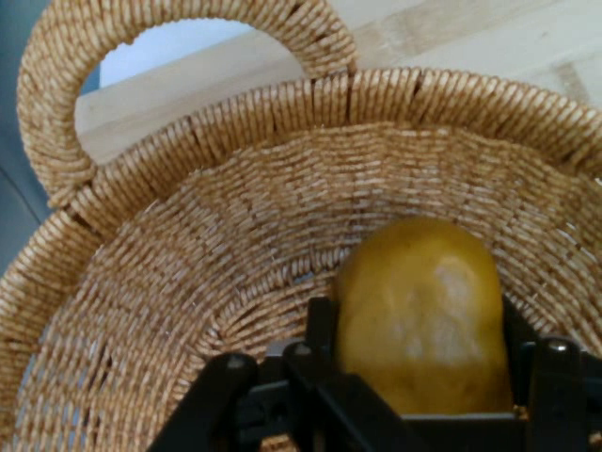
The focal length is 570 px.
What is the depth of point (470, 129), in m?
0.183
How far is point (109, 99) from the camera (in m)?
0.279
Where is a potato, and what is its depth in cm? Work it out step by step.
Position in the image: (418, 282)
Opposite edges: (337, 321), (503, 312)
Size in pixels = √((503 - 337)² + (321 - 312)²) = 166 px
Physical size ≈ 4.7 cm
Depth = focal length × physical size / size in pixels = 570 × 4.7 / 166 = 16.1 cm
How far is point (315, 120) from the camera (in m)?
0.191
